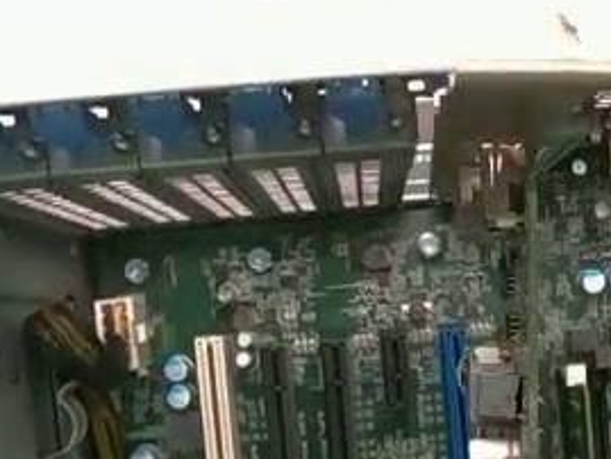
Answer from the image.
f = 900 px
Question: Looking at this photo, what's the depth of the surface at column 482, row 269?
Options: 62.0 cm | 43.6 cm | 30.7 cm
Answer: 30.7 cm

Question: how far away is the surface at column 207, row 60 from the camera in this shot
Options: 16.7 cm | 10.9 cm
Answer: 16.7 cm

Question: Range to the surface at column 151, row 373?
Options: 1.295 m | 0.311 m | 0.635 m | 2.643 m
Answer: 0.311 m

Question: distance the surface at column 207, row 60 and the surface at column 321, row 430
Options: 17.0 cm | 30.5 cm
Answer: 17.0 cm

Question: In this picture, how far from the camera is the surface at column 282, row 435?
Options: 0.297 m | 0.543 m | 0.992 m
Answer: 0.297 m

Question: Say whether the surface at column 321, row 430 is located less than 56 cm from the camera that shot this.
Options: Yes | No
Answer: Yes

